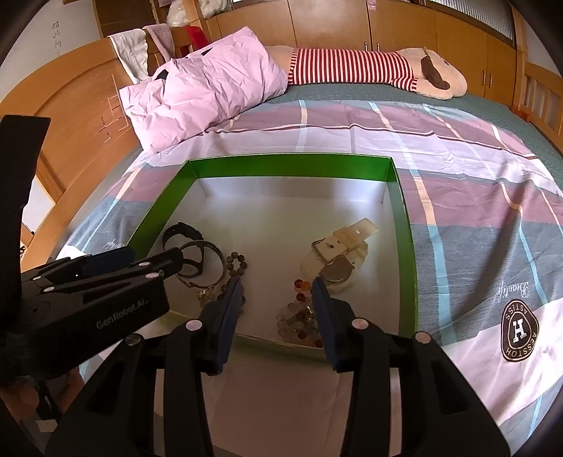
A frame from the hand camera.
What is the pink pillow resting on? The bed
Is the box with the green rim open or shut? The box is open at the top.
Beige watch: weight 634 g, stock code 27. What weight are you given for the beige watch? The beige watch's weight is given as 634 g.
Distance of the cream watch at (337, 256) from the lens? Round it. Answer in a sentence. The cream watch at (337, 256) is at a depth of 17cm.
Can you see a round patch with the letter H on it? Yes, there is a round black patch with an H on it.
